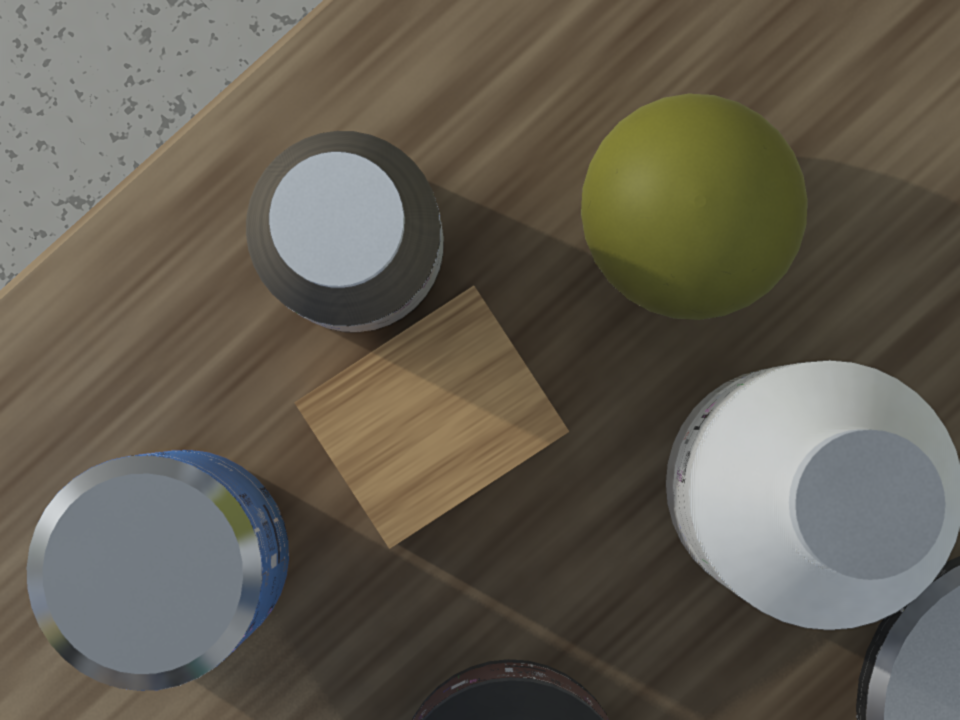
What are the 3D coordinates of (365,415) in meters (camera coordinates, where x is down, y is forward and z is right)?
(0.014, 0.974, -0.028)

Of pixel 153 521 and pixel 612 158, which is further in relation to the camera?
pixel 612 158

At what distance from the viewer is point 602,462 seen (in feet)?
3.36

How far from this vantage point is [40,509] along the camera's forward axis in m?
1.02

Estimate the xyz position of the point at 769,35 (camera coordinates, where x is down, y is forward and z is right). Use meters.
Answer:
(-0.084, 1.025, 0.075)

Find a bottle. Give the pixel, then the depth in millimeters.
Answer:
[345,231], 888 millimeters

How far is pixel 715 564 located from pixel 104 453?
20.5 centimetres

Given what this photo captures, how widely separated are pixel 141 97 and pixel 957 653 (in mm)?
900

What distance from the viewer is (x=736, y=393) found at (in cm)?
90.4

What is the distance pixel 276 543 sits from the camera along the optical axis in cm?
96.3

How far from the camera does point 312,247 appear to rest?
887 mm

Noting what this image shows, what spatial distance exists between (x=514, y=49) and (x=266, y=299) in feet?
0.30

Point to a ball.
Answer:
(694, 206)

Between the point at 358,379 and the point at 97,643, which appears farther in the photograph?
the point at 358,379

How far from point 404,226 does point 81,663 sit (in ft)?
0.41

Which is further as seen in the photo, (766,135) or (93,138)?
(93,138)

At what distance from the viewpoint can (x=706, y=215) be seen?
3.174ft

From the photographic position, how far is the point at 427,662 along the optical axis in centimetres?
102.3

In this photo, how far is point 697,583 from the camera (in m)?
1.02
